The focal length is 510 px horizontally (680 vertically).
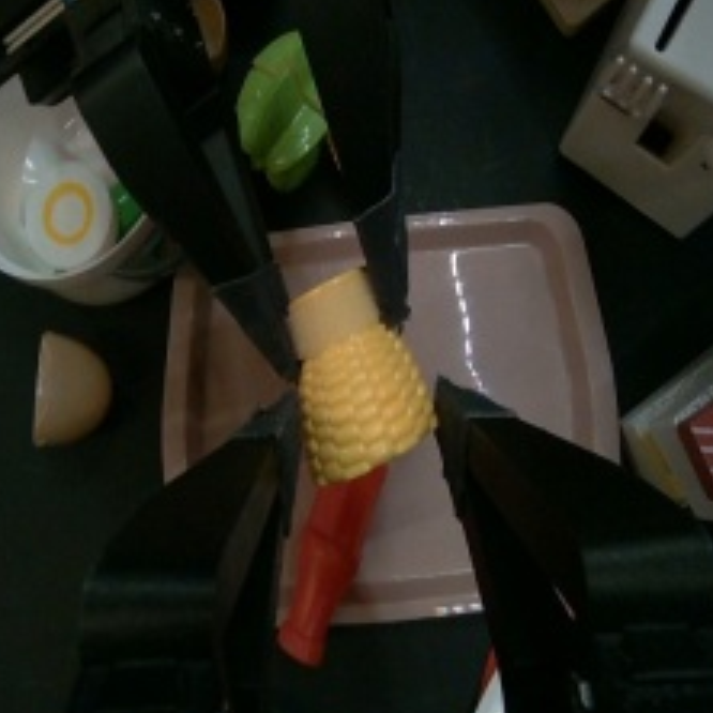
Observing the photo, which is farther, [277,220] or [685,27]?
[277,220]

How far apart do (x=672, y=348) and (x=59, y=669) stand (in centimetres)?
34.5

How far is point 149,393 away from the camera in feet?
0.907

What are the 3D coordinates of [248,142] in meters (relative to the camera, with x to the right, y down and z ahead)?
(-0.056, -0.084, 0.261)

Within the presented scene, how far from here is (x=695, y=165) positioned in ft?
0.777

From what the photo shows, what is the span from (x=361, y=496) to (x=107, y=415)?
147 mm

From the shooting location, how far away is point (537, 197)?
0.293m

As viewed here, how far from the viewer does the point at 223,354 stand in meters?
0.277

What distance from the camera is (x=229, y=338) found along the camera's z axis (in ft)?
0.915

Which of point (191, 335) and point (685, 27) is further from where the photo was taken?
point (191, 335)

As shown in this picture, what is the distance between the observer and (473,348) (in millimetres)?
276

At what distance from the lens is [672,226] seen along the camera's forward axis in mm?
277

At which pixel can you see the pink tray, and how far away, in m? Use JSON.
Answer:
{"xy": [541, 322], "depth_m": 0.277}

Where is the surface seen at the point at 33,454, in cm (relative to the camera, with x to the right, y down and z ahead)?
(-17.8, 4.1, 27.2)

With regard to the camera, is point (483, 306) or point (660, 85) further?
point (483, 306)

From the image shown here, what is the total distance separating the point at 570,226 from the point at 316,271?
5.52 inches

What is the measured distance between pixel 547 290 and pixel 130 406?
236mm

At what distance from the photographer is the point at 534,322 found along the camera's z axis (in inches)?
10.93
